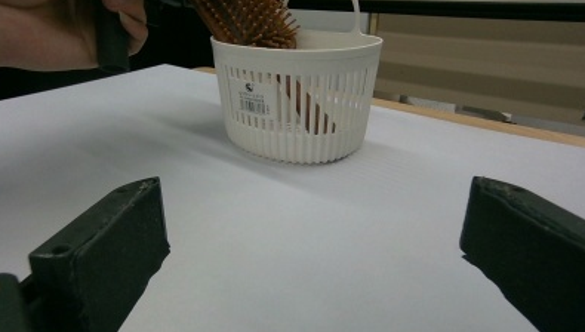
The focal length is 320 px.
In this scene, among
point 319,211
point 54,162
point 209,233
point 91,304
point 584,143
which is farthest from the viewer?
point 584,143

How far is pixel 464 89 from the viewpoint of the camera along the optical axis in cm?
130.5

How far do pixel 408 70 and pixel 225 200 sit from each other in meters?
1.34

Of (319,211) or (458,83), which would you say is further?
(458,83)

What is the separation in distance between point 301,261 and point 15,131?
14.78 inches

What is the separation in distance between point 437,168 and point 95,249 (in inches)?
11.59

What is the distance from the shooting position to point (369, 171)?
29.3 cm

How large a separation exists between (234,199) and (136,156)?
0.13 m

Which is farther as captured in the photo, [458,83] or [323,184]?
[458,83]

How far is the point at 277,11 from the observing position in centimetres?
31.3

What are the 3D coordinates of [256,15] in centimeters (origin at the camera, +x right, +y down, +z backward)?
(-3.4, -14.3, -30.7)

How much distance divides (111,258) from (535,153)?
0.39 metres

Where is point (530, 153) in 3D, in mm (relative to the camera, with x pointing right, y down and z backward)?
(240, -13, -327)

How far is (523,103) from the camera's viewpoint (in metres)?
1.21

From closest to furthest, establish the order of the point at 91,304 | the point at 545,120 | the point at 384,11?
the point at 91,304 < the point at 384,11 < the point at 545,120

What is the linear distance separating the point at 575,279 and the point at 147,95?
0.51 meters

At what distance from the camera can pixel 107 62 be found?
265 millimetres

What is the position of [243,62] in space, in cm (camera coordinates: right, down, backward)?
(-4.0, -8.4, -26.4)

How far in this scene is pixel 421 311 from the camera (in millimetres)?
168

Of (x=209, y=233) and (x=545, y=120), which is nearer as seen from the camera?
(x=209, y=233)

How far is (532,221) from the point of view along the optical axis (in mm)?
71

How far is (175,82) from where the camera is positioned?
0.54 m

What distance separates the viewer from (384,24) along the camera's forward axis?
4.459ft
